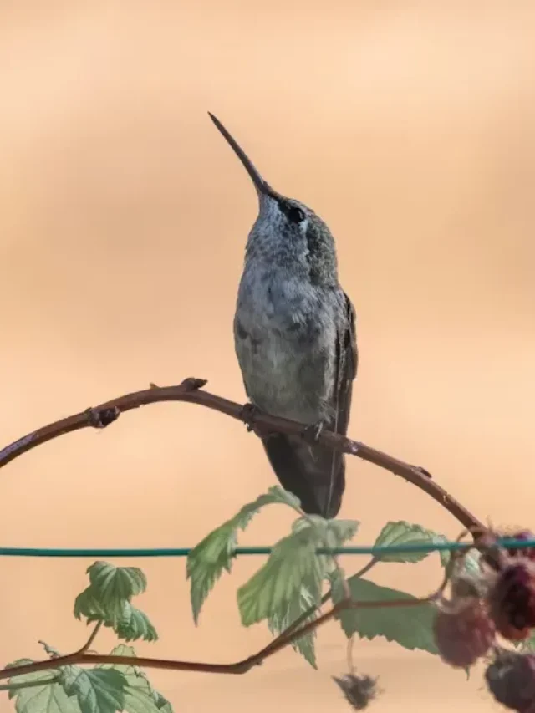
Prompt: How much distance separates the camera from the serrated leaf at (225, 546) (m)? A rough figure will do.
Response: Roughly 0.37 metres from the viewpoint.

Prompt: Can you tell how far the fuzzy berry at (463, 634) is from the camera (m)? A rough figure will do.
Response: Looks like 0.37 metres.

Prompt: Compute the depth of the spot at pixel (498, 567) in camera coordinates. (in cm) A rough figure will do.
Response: The spot at pixel (498, 567) sits about 37 centimetres away.

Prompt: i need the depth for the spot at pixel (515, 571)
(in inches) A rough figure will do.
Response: Roughly 14 inches.

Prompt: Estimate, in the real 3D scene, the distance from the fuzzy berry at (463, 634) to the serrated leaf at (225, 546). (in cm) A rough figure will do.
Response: 6 centimetres or so.

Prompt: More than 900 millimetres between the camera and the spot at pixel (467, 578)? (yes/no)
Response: no

